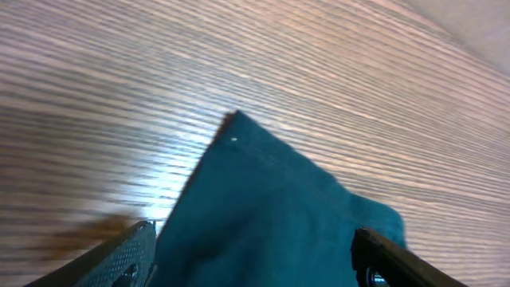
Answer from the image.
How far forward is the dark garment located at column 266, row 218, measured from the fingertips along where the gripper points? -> ~3.7 centimeters.
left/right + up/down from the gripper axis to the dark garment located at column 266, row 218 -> Right 0.7 centimeters and down 2.4 centimeters.
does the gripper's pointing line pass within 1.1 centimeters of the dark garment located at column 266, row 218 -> No.
